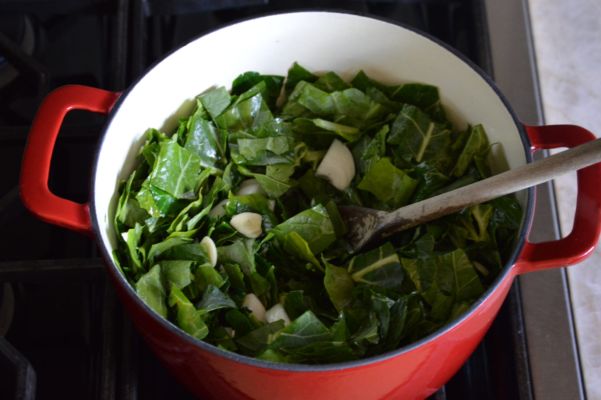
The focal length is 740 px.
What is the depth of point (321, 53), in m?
0.50
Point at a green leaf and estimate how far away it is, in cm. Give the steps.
Location: (341, 104)
Opposite edges: (298, 97), (386, 111)
Span in pixels = √((386 - 298)² + (111 - 97)²) = 89 px
Physical span ≈ 6.0 cm
Depth = focal length × physical span / span in pixels = 740 × 6.0 / 89 = 49.9 cm
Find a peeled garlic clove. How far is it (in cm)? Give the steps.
Location: (338, 165)
Opposite edges: (336, 139), (339, 189)
Span in pixels = √((339 - 336)² + (189 - 139)²) = 50 px
Physical span ≈ 3.3 cm
Depth = focal length × physical span / span in pixels = 740 × 3.3 / 50 = 48.8 cm
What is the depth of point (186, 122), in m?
0.48
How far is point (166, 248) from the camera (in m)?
0.45
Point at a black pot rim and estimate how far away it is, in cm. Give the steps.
Location: (309, 366)
Opposite edges: (98, 237), (531, 198)
Span in pixels = √((531 - 98)² + (237 - 198)²) = 435 px
Physical span ≈ 22.0 cm
Depth = focal length × physical span / span in pixels = 740 × 22.0 / 435 = 37.4 cm
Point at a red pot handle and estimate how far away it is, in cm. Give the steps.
Location: (44, 156)
Opposite edges: (45, 220), (69, 85)
Span in pixels = √((69 - 45)² + (220 - 85)²) = 137 px
Physical span ≈ 7.6 cm
Depth = focal length × physical span / span in pixels = 740 × 7.6 / 137 = 41.1 cm
